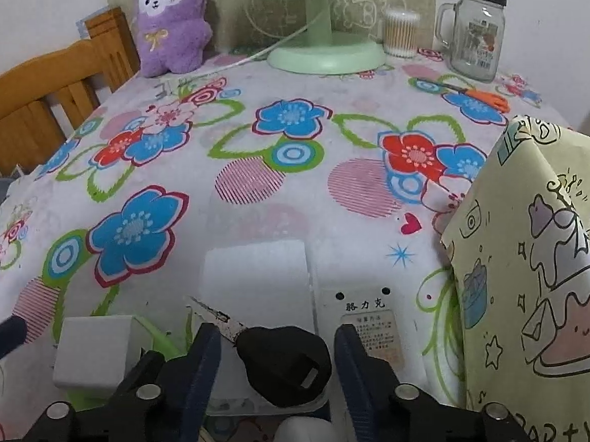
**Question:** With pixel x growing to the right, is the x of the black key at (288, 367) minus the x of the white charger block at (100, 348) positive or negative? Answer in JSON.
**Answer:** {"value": "positive"}

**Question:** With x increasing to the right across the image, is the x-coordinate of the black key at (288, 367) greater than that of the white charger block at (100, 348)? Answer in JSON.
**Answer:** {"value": "yes"}

